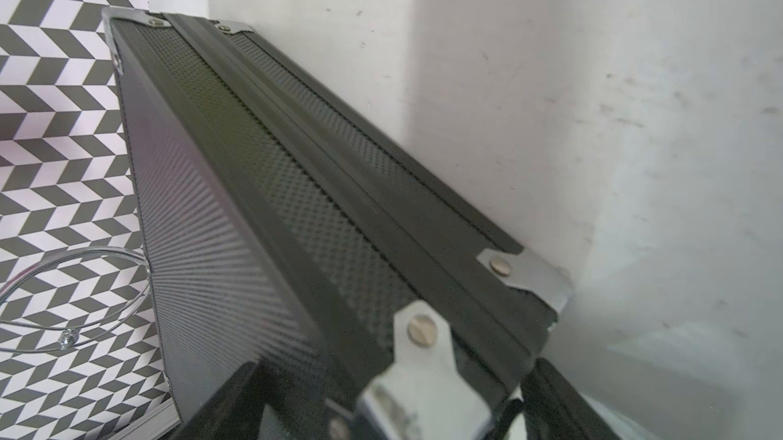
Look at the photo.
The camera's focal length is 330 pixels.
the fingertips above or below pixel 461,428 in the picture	above
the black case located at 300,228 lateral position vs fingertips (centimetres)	2.0 left
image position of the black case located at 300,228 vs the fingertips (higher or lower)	higher
